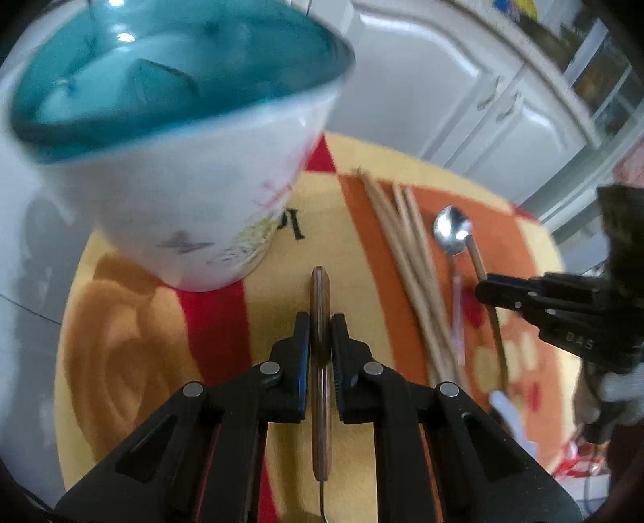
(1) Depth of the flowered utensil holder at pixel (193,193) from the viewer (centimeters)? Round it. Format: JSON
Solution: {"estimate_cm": 5}
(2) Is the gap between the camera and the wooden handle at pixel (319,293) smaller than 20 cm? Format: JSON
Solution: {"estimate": true}
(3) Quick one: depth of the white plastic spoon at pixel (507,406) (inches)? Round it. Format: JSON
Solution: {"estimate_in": 5}
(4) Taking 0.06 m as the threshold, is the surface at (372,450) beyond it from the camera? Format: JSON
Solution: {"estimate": true}
